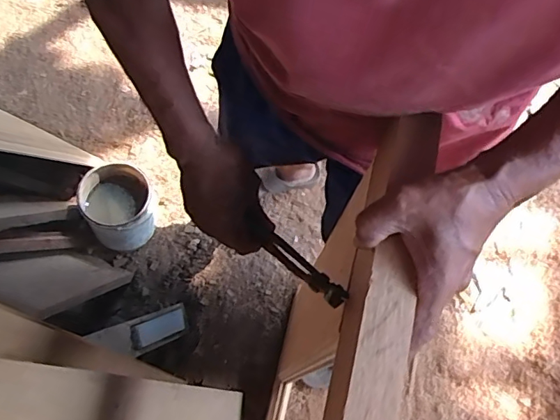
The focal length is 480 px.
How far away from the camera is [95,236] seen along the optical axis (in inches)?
48.59

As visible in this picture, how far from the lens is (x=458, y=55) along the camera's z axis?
29.3 cm

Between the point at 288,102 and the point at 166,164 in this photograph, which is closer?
the point at 288,102

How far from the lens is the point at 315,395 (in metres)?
1.18

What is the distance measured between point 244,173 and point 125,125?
102.0cm

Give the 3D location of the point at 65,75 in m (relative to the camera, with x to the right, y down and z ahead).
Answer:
(-0.687, -0.431, 1.482)

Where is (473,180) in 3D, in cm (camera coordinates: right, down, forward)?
(13.6, -2.1, 36.1)

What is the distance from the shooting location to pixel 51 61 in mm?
1502

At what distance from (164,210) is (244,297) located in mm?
332

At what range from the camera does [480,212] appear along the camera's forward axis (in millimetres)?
363

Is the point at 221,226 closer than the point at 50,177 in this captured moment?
Yes

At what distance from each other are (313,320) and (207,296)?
454 mm

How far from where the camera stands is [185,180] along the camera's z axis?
21.15 inches

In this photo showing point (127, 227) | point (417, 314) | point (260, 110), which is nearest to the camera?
point (417, 314)

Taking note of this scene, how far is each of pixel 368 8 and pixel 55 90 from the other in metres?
1.43

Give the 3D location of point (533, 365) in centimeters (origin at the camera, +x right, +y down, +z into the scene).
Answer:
(60.7, 37.6, 124.8)

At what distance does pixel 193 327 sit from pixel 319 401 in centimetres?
35.1

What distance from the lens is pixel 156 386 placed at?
59.9 cm

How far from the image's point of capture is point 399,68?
0.32 meters

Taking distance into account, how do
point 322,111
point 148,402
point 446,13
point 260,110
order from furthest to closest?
point 260,110, point 148,402, point 322,111, point 446,13

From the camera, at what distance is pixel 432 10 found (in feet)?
0.85

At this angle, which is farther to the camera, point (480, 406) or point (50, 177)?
point (50, 177)

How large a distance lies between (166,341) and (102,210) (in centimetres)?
37.0
